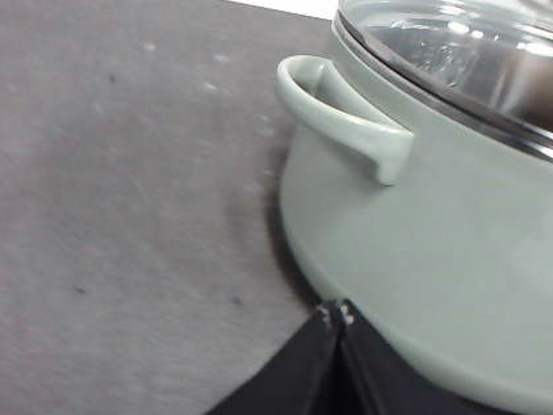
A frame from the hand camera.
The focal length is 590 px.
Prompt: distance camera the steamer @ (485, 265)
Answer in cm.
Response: About 22.2 cm from the camera.

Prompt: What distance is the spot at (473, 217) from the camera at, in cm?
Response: I'd estimate 21.7 cm.

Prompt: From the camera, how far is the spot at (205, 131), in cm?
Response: Around 44.8 cm.

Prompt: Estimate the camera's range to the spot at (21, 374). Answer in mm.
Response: It's roughly 249 mm from the lens.

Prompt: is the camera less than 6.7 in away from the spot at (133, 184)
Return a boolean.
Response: false

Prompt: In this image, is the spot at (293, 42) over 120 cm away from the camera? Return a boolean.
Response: false

